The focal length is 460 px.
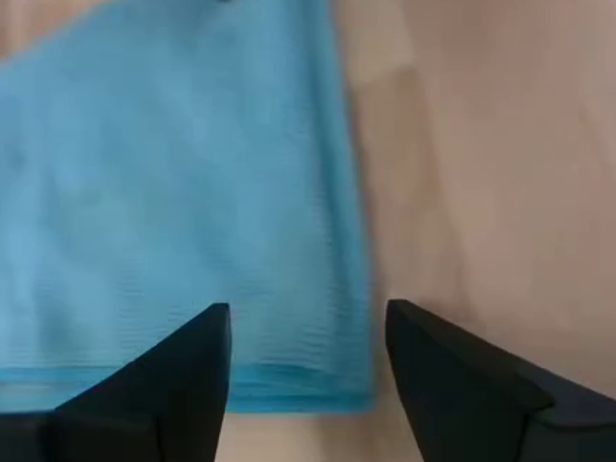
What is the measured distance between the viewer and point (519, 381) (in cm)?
6.8

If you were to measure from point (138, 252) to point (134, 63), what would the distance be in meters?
0.07

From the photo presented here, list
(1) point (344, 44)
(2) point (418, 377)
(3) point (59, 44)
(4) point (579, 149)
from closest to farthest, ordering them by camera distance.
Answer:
(2) point (418, 377), (4) point (579, 149), (1) point (344, 44), (3) point (59, 44)

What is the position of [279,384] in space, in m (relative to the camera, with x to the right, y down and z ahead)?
(-0.008, 0.042, 0.126)

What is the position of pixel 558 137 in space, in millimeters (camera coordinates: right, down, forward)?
(58, -22, 114)

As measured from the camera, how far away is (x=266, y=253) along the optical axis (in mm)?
134

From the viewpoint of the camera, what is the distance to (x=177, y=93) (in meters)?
0.16

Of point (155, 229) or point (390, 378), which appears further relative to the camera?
point (155, 229)

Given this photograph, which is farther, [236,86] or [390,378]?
[236,86]

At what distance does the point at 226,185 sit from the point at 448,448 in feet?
0.32

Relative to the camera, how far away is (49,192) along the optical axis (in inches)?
7.03

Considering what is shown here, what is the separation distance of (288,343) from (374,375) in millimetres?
24

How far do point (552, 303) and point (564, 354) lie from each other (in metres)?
0.01

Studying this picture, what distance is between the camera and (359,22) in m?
0.14

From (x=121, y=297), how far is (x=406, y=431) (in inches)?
4.02

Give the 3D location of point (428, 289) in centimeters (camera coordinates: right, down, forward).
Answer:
(3.0, 1.5, 12.0)

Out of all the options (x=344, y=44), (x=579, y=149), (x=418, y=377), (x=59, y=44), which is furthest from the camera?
(x=59, y=44)

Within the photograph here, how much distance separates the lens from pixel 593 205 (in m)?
0.11

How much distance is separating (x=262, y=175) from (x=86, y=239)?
3.08 inches

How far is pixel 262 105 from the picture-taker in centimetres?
14.3

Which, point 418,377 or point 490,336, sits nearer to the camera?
point 418,377

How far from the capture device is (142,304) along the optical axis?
0.498 ft

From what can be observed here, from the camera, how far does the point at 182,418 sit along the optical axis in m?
0.07
